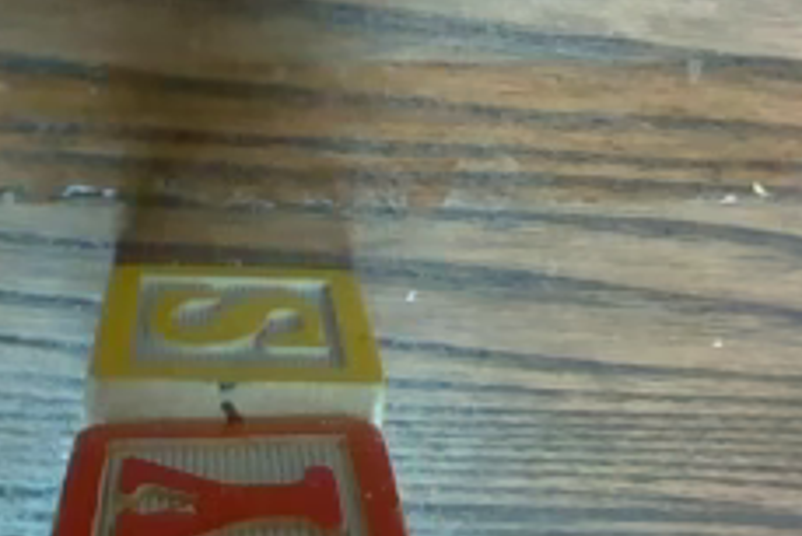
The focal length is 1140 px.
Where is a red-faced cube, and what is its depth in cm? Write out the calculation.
Pixel: (225, 513)
Opposite edges: (56, 524), (399, 518)
Size in the image = sqrt((399 - 56)^2 + (524 - 518)^2) = 343 px
True size: about 2.7 cm
Depth = focal length * true size / size in the image = 1140 * 2.7 / 343 = 9.0 cm
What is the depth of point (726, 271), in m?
0.145
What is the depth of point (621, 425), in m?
0.151
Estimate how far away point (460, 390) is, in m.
0.148
